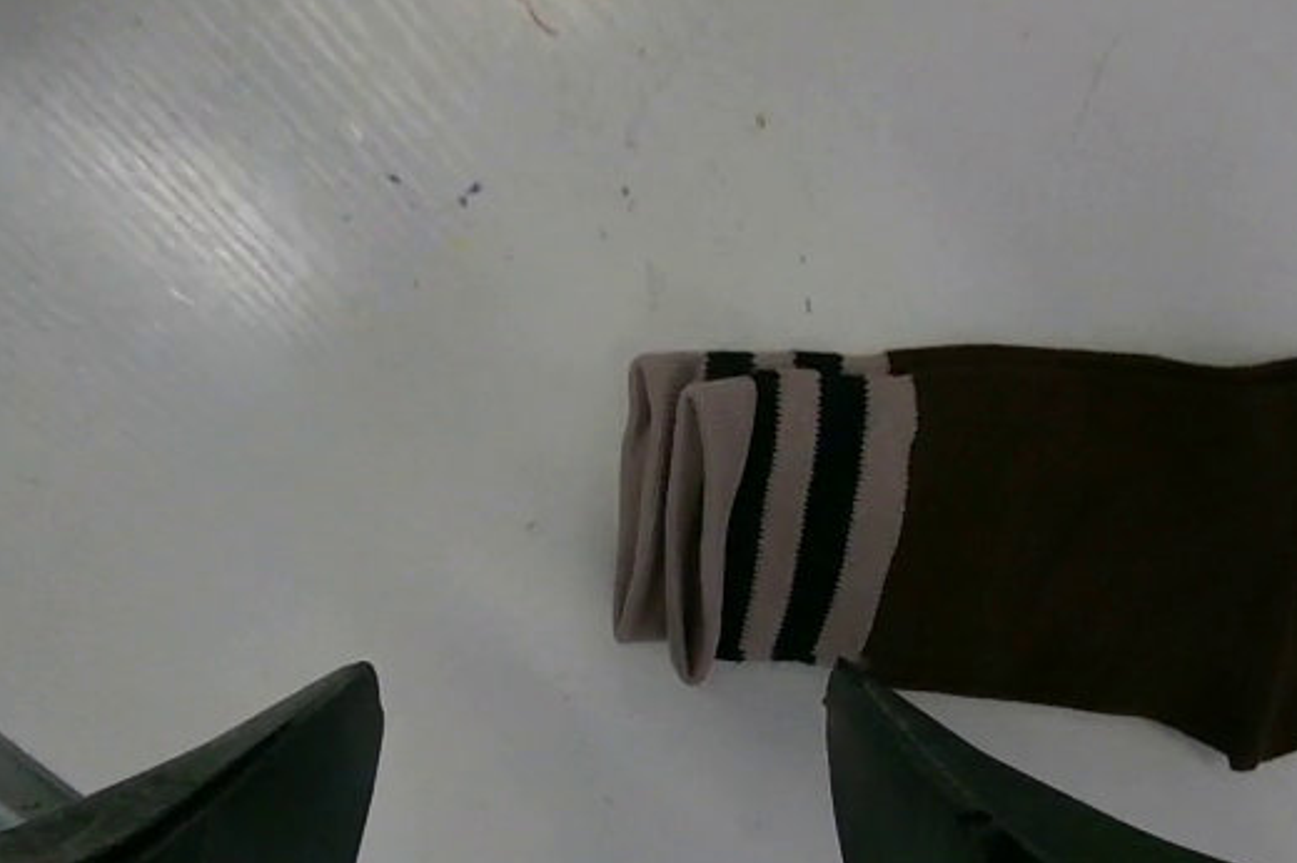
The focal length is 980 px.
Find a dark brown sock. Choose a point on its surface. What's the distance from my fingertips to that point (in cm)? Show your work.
Where the fingertips would meet: pixel (599, 688), depth: about 14.9 cm
Dark brown sock: pixel (1143, 535), depth: about 22.8 cm
Forward = object depth - fingertip depth = 22.8 - 14.9 = 7.9 cm
Right of the fingertips: about 12.5 cm
Down from the fingertips: about -2.6 cm
Total distance = sqrt(forward^2 + right^2 + down^2) = sqrt(7.9^2 + 12.5^2 + (-2.6)^2) = 15.0 cm
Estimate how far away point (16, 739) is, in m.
0.249
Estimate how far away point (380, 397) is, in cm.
22.2
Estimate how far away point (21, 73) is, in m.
0.200
